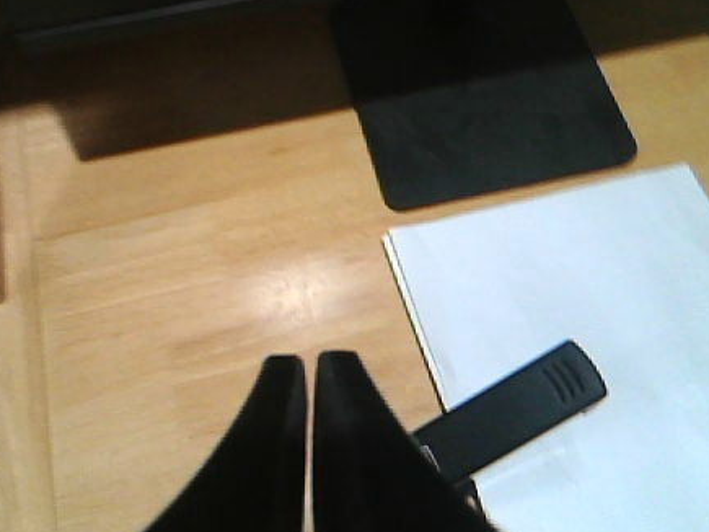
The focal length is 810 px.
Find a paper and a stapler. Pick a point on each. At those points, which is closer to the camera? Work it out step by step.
Paper: pixel (638, 359), depth ≈ 45.9 cm
Stapler: pixel (515, 412), depth ≈ 38.6 cm
Comparison: 38.6 < 45.9
Closer: stapler
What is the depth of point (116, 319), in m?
0.492
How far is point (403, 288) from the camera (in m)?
0.487
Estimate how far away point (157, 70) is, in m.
0.585
